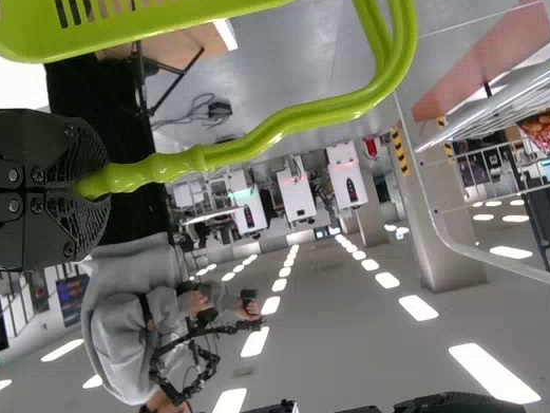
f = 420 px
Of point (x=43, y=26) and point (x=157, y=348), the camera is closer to point (x=43, y=26).
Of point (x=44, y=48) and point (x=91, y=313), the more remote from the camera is point (x=91, y=313).
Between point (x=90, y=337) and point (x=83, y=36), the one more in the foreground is point (x=83, y=36).
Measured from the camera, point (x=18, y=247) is 170 mm away.
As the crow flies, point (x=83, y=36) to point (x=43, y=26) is 36 mm.
